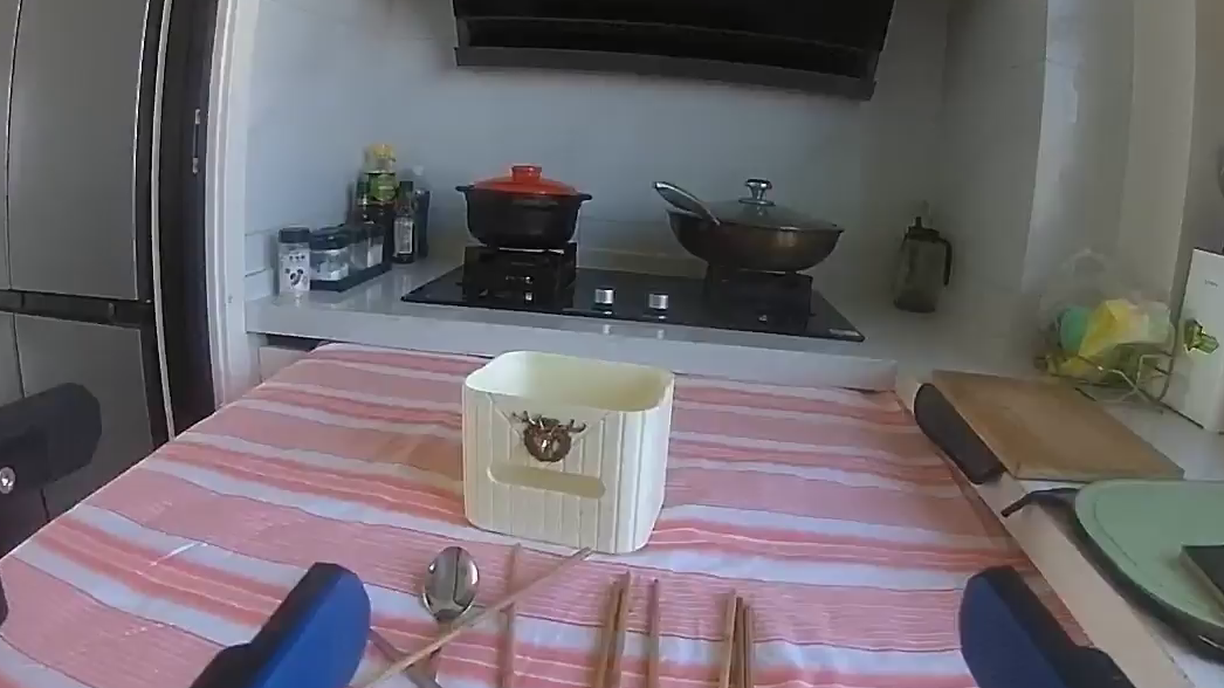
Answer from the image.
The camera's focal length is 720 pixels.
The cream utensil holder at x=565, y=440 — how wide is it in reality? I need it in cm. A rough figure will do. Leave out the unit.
17
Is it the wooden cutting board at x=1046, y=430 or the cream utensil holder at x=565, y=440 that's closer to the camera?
cream utensil holder
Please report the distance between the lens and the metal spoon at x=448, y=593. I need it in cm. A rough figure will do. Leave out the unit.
47
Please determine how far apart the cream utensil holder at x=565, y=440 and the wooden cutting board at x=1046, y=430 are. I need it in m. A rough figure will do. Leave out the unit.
0.52
